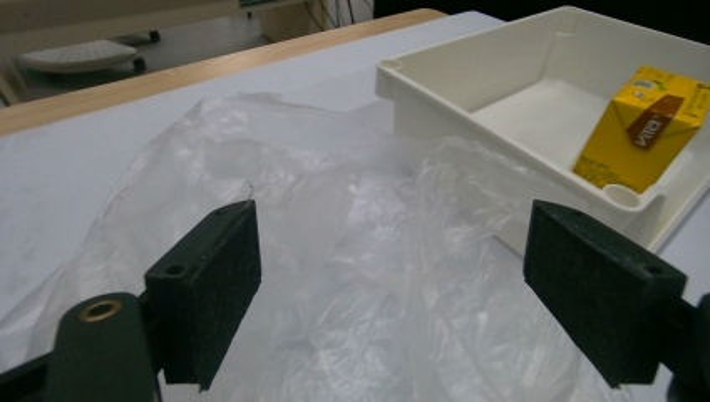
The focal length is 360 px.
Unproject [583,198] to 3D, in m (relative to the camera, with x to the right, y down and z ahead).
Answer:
(0.115, -0.001, 0.183)

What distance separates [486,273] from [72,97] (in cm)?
45.0

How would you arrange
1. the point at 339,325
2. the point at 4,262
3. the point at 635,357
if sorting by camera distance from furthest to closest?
the point at 4,262
the point at 339,325
the point at 635,357

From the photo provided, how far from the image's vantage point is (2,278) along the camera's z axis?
21.6 cm

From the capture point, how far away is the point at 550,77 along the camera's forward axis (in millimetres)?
439

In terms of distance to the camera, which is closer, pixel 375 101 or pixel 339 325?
pixel 339 325

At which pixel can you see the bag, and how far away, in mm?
(352, 252), 239 mm

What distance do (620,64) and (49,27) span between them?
1.419 meters

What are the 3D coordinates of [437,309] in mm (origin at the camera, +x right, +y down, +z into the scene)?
(47, 62, 207)

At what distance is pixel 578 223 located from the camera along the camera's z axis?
0.084 m

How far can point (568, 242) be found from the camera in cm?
8.1

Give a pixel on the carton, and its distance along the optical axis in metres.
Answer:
[640,129], 0.188 metres

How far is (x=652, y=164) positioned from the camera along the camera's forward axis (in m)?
0.193

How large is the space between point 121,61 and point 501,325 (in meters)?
1.866

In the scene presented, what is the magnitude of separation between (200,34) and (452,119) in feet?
7.004

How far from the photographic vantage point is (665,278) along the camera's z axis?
6.2 cm

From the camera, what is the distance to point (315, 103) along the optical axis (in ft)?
1.238

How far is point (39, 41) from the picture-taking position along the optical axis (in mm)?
1072

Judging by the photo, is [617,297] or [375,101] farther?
[375,101]
